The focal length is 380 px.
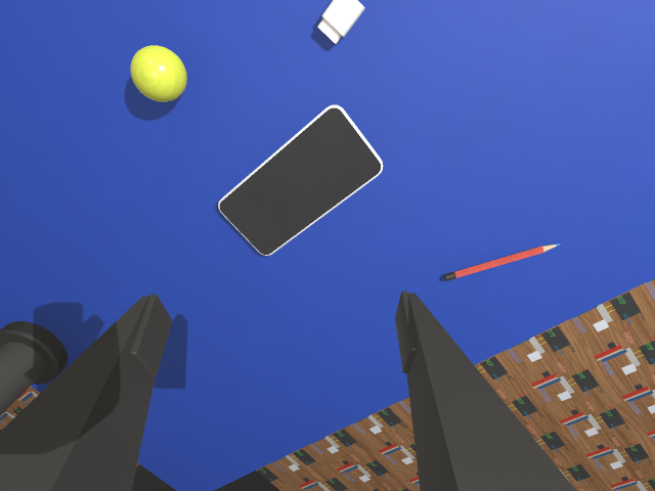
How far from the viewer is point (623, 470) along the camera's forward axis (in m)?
1.51

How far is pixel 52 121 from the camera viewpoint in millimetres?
361

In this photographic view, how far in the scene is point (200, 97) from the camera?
33.9 centimetres

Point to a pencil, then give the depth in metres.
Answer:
(498, 262), 0.374 metres

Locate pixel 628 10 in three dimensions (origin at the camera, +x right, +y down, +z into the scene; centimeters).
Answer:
(22.6, -17.6, 28.3)

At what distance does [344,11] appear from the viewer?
11.39 inches

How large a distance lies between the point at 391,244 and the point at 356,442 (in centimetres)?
145.5

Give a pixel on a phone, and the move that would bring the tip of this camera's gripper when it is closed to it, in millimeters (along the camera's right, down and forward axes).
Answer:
[302, 181], offset (-8, -80, 229)

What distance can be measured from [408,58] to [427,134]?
64 millimetres

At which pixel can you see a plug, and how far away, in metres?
(340, 17), 0.291 metres

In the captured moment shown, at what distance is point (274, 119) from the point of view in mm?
341

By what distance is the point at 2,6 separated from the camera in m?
0.32

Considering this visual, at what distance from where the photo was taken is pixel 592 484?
1.56m

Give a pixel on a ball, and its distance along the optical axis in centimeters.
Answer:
[159, 74], 29.5 centimeters

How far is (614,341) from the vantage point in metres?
1.25

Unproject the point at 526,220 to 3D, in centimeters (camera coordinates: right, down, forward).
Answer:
(19.0, -2.4, 36.0)

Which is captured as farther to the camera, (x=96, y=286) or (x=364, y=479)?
(x=364, y=479)

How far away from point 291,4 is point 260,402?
1.483ft

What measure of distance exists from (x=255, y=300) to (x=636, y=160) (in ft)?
1.28

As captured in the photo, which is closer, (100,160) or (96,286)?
(100,160)

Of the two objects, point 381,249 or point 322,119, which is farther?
point 381,249
